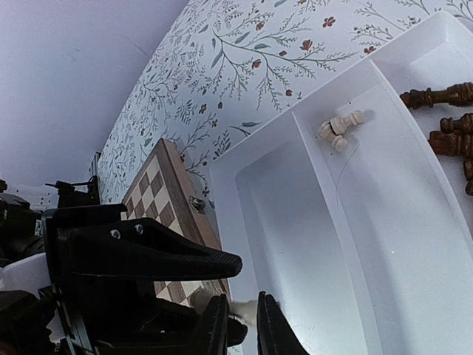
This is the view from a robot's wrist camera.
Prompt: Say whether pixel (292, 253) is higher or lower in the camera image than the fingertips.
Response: higher

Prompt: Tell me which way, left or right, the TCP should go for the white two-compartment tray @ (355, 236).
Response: right

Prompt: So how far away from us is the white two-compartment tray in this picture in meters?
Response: 0.175

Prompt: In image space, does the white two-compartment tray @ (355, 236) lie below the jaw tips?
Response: no

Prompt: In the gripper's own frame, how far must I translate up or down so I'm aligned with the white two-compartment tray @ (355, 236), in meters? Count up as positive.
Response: -0.029

